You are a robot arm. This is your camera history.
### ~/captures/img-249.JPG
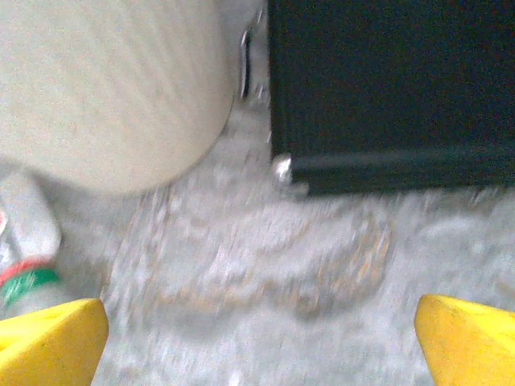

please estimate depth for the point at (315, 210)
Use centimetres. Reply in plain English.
Close to 27.5 centimetres.
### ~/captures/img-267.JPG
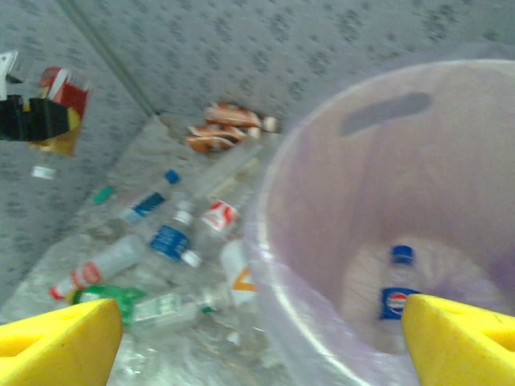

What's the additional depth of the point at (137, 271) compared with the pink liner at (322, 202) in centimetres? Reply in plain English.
Estimated 28.3 centimetres.
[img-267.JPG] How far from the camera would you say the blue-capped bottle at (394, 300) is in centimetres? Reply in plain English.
Estimated at 39.1 centimetres.
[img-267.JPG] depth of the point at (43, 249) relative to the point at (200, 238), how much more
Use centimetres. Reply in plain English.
16.0 centimetres behind.
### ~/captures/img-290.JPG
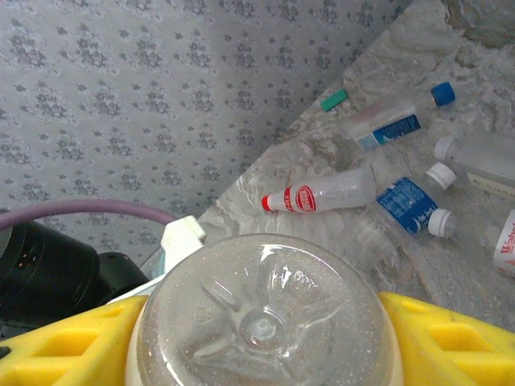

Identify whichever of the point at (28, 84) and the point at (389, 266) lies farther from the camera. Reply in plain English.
The point at (28, 84), I'd say.
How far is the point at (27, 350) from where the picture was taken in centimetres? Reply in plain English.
The depth is 6.4 centimetres.
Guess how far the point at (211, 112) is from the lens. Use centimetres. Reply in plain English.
It's about 63.7 centimetres away.
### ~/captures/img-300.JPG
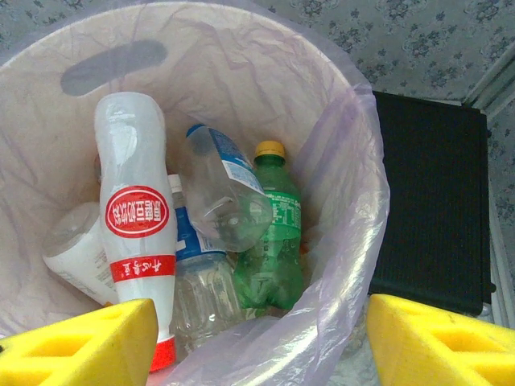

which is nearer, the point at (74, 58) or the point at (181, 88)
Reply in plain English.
The nearer one is the point at (74, 58).
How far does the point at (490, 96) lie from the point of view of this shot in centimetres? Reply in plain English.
52.0 centimetres or so.
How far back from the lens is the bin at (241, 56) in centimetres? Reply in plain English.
About 26.3 centimetres.
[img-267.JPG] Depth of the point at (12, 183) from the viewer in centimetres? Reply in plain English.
67.8 centimetres or so.
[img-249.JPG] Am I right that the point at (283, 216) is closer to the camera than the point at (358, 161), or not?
No.
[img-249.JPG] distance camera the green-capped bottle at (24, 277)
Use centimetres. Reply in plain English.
24.7 centimetres from the camera.
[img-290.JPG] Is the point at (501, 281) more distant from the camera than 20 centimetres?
Yes.
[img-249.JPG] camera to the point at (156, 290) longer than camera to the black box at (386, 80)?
Yes.
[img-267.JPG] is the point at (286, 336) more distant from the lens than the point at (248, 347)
No.
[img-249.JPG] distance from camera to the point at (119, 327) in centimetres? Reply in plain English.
26.8 centimetres from the camera.
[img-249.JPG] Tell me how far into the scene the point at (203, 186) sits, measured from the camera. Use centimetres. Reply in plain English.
Depth: 30.0 centimetres.
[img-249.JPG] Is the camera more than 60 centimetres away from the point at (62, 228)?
No.
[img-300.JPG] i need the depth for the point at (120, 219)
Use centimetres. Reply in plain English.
The depth is 21.7 centimetres.
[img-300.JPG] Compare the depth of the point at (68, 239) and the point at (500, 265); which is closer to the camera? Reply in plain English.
The point at (68, 239) is nearer the lens.
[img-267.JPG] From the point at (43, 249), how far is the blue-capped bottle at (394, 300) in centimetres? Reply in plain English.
It comes to 79.4 centimetres.
